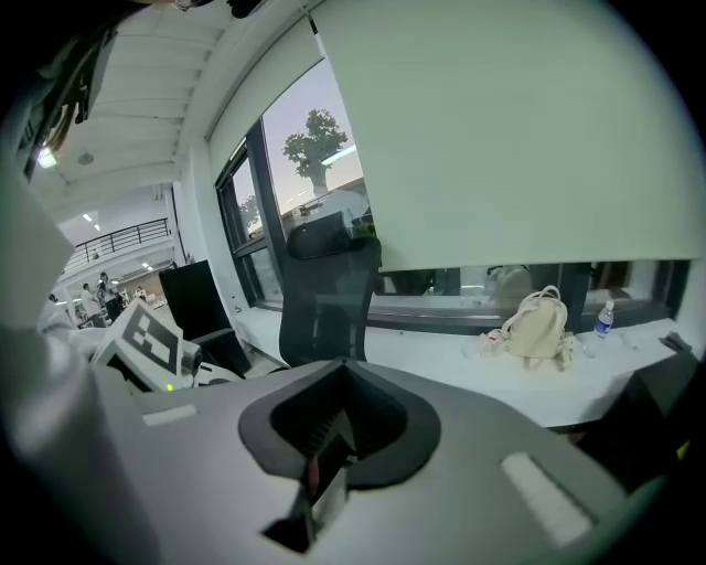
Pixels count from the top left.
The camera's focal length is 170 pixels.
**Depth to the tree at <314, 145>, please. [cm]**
77.7 centimetres from the camera.

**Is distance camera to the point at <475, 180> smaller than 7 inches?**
no

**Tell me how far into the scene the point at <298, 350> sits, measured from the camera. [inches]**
It's 27.1 inches away.

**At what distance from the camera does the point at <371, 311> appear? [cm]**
That's 104.8 centimetres.

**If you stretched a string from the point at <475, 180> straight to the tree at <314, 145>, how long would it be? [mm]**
The distance is about 826 millimetres.

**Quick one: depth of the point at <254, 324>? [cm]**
About 136.3 centimetres from the camera.

